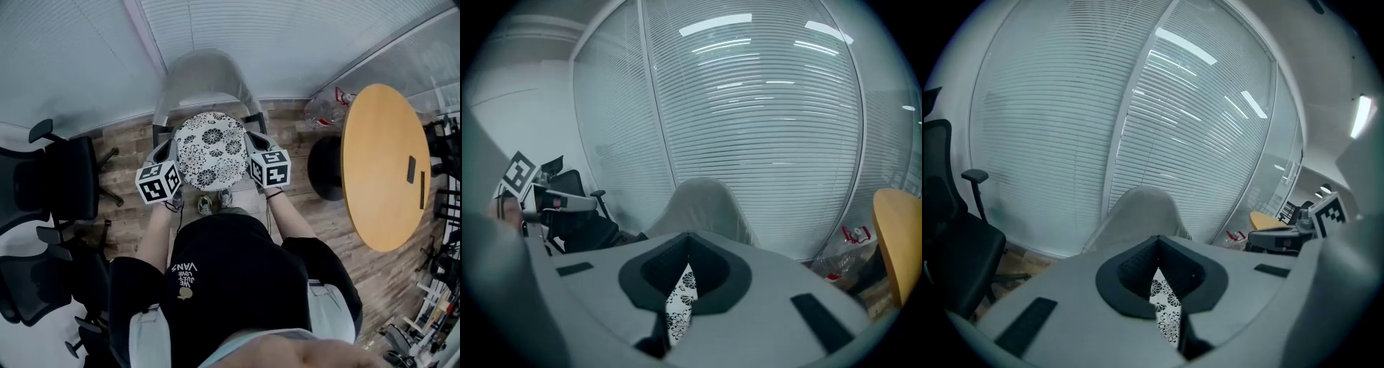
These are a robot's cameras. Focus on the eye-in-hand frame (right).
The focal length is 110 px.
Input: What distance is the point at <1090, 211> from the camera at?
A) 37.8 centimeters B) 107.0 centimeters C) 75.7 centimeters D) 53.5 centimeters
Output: D) 53.5 centimeters
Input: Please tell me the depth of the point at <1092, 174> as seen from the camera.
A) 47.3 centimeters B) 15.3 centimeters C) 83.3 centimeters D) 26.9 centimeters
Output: A) 47.3 centimeters
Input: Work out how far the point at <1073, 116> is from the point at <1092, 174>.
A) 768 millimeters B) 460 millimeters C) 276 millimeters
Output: C) 276 millimeters
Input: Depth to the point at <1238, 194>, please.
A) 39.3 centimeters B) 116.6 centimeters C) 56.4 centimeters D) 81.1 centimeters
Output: D) 81.1 centimeters
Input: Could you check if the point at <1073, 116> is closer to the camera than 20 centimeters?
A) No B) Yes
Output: A) No
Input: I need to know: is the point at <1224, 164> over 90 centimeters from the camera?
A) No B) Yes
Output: A) No
